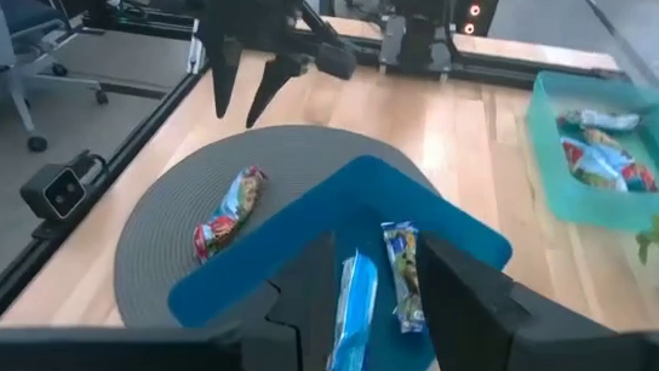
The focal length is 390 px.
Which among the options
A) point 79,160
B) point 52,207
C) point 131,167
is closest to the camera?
point 52,207

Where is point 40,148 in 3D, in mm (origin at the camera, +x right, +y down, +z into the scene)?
(-1253, -160, 1709)

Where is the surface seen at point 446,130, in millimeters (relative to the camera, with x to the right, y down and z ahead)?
(177, -83, 582)

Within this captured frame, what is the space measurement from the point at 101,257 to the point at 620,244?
22.68 inches

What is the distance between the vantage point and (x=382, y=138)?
56.0 cm

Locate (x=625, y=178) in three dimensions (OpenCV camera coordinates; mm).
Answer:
(390, -9, 497)

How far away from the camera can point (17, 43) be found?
5.144 ft

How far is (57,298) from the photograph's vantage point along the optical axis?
0.372 metres

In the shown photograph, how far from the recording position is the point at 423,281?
97mm

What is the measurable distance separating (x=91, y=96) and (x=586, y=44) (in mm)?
3275

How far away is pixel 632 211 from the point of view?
0.428 metres

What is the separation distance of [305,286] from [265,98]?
0.313m

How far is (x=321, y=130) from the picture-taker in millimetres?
564

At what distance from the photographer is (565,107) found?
0.609 m

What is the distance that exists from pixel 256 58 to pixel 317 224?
16.08 inches

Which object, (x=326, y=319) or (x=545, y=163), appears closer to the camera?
(x=326, y=319)

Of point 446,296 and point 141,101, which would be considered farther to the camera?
point 141,101

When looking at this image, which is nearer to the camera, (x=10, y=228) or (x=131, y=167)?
(x=131, y=167)

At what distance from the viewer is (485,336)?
0.065 m

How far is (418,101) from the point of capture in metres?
0.634

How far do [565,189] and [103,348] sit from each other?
0.503m

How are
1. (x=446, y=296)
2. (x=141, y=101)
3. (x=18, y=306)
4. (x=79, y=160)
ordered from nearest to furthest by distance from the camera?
(x=446, y=296) → (x=18, y=306) → (x=79, y=160) → (x=141, y=101)

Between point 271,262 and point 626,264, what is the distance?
1.281 feet
